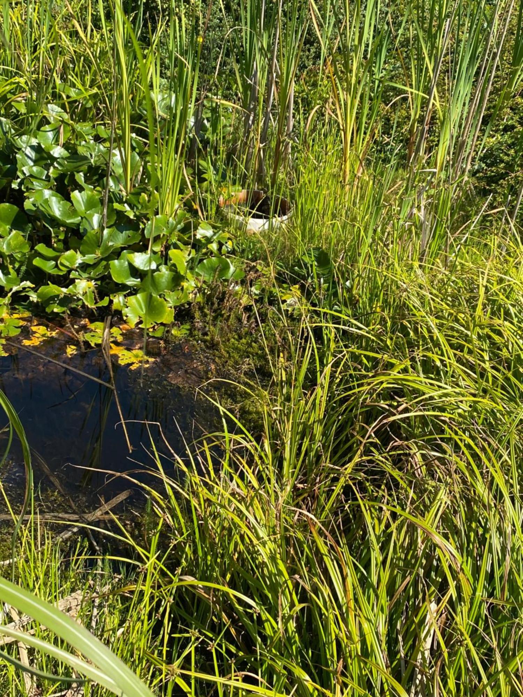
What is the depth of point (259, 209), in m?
3.18
